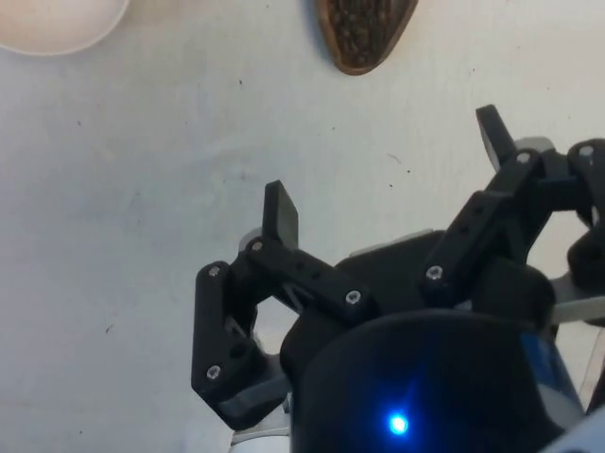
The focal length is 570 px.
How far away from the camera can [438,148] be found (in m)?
0.489

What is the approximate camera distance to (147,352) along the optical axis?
640mm

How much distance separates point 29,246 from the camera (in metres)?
0.520

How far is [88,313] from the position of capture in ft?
1.930

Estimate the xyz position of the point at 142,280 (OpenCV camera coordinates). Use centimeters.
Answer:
(-15.9, 4.3, 56.3)

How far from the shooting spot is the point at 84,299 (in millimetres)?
574

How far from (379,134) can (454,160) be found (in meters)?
0.075

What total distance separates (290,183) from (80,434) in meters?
0.473

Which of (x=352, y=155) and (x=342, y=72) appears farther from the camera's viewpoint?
(x=352, y=155)

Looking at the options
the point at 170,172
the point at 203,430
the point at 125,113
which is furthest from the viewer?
the point at 203,430

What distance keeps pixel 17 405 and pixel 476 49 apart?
2.071 feet

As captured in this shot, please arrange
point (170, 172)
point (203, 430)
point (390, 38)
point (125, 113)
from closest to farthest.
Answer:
1. point (390, 38)
2. point (125, 113)
3. point (170, 172)
4. point (203, 430)

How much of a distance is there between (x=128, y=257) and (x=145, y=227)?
41 mm

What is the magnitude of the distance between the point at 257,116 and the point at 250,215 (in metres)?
0.102

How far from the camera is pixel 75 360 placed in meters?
0.638

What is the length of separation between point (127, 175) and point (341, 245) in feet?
0.683

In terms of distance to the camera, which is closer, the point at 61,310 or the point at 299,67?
the point at 299,67

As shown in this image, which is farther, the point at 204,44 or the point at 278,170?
the point at 278,170

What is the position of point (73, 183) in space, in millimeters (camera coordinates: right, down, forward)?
(-191, -44, 478)

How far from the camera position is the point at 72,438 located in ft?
2.453

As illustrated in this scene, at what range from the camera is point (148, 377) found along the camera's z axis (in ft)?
2.200

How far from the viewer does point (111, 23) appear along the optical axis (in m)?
0.338

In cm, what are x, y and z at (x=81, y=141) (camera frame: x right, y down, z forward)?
(-17.4, -7.5, 45.2)
